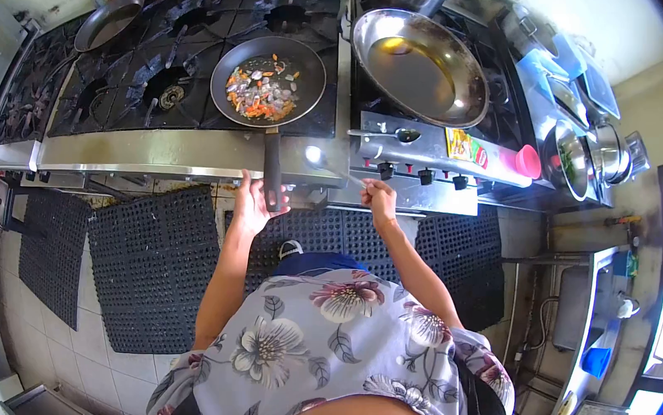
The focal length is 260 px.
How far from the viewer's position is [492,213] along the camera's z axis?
1642mm

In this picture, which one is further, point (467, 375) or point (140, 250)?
point (140, 250)

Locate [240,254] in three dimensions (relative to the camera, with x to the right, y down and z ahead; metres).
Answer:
(-0.148, 0.077, 0.401)

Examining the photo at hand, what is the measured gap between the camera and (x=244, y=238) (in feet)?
1.348

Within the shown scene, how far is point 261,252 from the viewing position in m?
1.290

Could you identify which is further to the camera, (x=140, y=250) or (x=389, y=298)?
(x=140, y=250)

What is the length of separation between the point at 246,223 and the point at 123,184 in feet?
4.450

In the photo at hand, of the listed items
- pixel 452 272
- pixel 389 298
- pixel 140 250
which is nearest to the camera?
pixel 389 298

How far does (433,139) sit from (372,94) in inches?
7.49

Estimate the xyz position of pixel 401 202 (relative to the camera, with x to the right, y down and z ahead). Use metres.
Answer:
(0.255, -0.020, 0.919)

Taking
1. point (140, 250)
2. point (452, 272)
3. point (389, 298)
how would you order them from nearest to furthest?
1. point (389, 298)
2. point (140, 250)
3. point (452, 272)

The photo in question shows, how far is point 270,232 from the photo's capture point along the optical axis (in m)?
1.314

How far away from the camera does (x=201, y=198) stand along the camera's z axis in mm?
1258

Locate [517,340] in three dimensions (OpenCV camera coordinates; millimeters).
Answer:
(1479, 1030, 1420)

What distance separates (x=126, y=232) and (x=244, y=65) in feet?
4.090

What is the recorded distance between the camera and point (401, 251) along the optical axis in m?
0.444

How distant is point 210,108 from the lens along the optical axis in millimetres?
530

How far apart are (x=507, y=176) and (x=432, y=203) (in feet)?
1.056

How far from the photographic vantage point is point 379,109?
607 millimetres

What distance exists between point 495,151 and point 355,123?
44.7 cm

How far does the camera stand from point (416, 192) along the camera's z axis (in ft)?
3.035

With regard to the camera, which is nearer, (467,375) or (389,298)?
(467,375)

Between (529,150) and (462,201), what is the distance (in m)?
0.407
